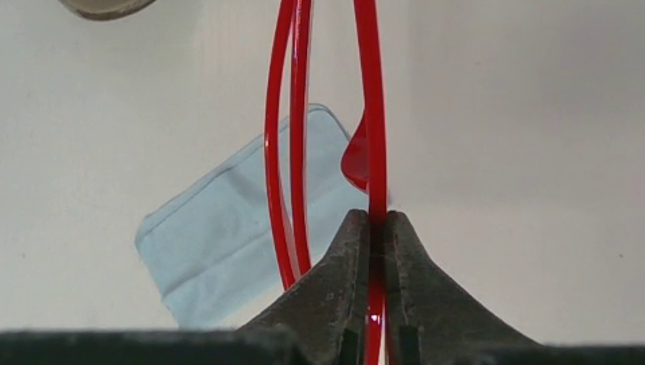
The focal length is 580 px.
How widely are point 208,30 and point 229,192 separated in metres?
0.088

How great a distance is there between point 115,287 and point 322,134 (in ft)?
0.491

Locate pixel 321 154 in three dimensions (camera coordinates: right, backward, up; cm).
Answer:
(0.0, -29.1, 1.4)

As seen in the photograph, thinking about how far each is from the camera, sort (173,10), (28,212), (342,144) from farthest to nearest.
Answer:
1. (28,212)
2. (173,10)
3. (342,144)

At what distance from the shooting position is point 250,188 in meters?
0.306

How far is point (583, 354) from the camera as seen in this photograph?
0.106ft

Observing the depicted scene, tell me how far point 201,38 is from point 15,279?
7.30 inches

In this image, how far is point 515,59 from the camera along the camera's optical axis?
25.7cm

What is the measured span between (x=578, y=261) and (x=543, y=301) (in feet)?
0.080

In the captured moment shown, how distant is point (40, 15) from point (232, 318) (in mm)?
212

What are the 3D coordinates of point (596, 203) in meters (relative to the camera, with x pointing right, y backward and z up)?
(0.122, -0.246, -0.009)

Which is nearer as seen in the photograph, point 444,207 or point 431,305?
point 431,305

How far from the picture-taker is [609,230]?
0.801 feet

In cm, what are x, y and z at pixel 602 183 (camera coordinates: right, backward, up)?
(12.5, -24.5, 0.0)

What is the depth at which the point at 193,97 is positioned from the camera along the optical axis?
12.53 inches

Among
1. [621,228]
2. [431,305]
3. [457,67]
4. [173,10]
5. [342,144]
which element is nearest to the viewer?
[431,305]

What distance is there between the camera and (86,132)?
1.129 ft

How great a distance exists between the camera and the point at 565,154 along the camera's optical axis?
0.820 ft

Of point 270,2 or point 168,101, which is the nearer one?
point 270,2

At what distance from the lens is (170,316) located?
32.7 centimetres

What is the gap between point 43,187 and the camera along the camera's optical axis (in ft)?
1.168

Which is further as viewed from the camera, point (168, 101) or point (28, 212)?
point (28, 212)

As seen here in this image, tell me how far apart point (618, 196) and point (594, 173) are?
0.014 meters
